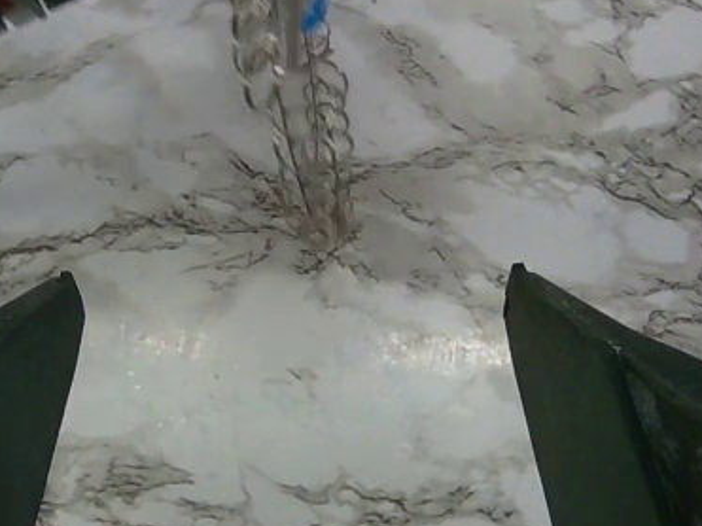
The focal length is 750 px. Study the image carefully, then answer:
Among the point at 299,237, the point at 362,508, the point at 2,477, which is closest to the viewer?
the point at 2,477

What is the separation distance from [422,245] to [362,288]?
0.036 m

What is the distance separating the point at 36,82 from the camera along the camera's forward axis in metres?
0.380

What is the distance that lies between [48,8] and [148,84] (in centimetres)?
14.8

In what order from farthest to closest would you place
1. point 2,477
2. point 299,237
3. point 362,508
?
point 299,237 > point 362,508 > point 2,477

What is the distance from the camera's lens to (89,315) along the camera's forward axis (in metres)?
0.355

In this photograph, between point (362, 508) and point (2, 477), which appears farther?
point (362, 508)

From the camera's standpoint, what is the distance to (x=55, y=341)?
135mm

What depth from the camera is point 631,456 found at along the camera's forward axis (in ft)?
0.313

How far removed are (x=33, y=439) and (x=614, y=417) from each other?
9.1 centimetres

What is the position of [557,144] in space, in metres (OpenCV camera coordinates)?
(0.101, -0.058, 0.365)

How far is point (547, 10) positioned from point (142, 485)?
305 millimetres

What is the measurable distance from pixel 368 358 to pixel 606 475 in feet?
0.806

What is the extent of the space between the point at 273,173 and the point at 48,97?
0.128 m

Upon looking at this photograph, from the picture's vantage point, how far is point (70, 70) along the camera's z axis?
38.0 centimetres

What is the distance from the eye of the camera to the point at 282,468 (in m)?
0.340

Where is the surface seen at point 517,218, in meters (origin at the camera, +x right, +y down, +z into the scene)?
(0.079, -0.022, 0.358)

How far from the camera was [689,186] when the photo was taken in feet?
1.178

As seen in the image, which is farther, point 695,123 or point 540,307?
point 695,123

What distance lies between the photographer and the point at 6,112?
0.377 metres

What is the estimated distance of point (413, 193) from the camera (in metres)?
0.362

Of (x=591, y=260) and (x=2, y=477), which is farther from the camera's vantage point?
(x=591, y=260)

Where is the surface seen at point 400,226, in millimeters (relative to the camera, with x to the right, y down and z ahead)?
(23, -18, 359)
